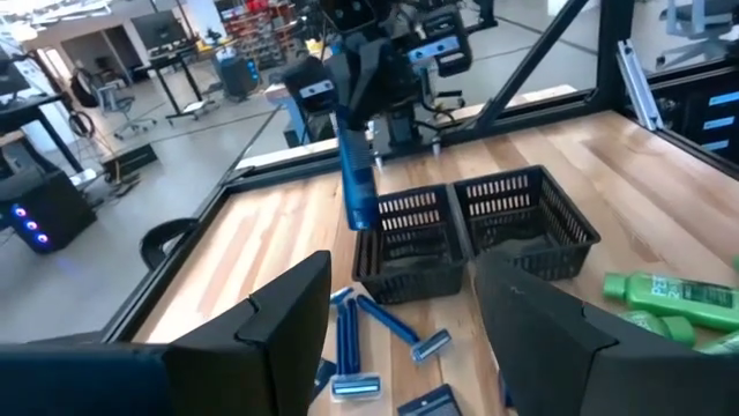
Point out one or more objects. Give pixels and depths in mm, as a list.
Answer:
- blue tube (355, 173): 300 mm

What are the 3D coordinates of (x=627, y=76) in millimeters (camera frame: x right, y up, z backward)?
(404, 211, -583)

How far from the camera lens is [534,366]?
76mm

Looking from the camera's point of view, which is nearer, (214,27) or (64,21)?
(64,21)

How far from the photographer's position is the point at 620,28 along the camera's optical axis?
0.573 m

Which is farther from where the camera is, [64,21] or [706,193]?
[64,21]

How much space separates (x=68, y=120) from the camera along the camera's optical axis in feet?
12.426

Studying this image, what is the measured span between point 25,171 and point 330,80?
12.467 ft

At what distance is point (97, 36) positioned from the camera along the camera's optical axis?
4.326m

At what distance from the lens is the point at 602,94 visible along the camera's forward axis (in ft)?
2.068

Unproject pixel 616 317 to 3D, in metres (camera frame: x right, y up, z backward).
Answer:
(0.045, -0.019, -0.068)

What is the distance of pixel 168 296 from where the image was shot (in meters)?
0.503

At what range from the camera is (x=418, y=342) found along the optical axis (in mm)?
333

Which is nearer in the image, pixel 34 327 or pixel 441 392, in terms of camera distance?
pixel 441 392

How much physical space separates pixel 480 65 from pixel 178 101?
12.604ft

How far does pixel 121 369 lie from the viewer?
3.4 centimetres

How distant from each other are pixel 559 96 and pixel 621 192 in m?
0.315

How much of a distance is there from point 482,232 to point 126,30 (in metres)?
5.416
